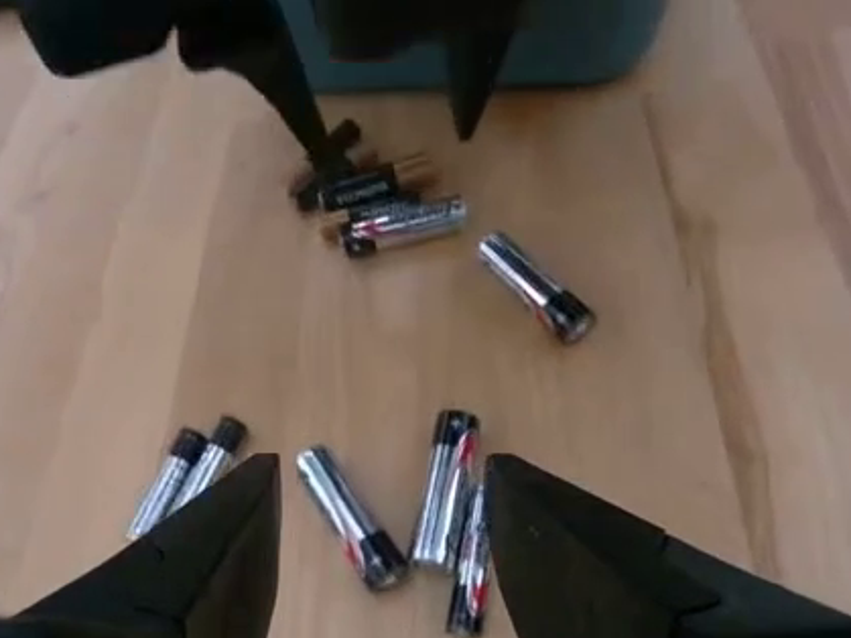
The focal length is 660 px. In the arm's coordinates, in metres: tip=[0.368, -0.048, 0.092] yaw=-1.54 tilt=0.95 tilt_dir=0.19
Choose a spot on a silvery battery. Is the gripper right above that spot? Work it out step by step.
Silvery battery: pixel (435, 545)
Going straight down, the gripper lands at: (443, 615)
Offset right in the image ~ 0.001 m
Offset up in the image ~ 0.019 m
Image right, in the arm's axes = (cos(yaw), sin(yaw)) = (cos(-1.54), sin(-1.54)) = (0.031, -1.000)
Image up, in the arm's axes = (-sin(yaw), cos(yaw)) = (1.000, 0.031)
Move = offset right * image right + offset up * image up = 0.001 * (0.031, -1.000) + 0.019 * (1.000, 0.031) = (0.019, 0.000) m
Target = tip + move = (0.368, -0.048) + (0.019, 0.000) = (0.387, -0.048) m
Distance to move = sqrt(0.019**2 + 0.000**2) = 0.019 m
Lined up (within 0.02 m)? 0.019 < 0.02, so yes
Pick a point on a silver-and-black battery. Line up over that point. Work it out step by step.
Silver-and-black battery: pixel (557, 305)
Going straight down, the gripper lands at: (443, 615)
Offset right in the image ~ 0.048 m
Offset up in the image ~ 0.096 m
Image right, in the arm's axes = (cos(yaw), sin(yaw)) = (cos(-1.54), sin(-1.54)) = (0.031, -1.000)
Image up, in the arm's axes = (-sin(yaw), cos(yaw)) = (1.000, 0.031)
Move = offset right * image right + offset up * image up = 0.048 * (0.031, -1.000) + 0.096 * (1.000, 0.031) = (0.097, -0.045) m
Target = tip + move = (0.368, -0.048) + (0.097, -0.045) = (0.465, -0.093) m
Distance to move = sqrt(0.097**2 + (-0.045)**2) = 0.107 m
Lined up to begin with (within 0.02 m)? 0.107 >= 0.02, so no
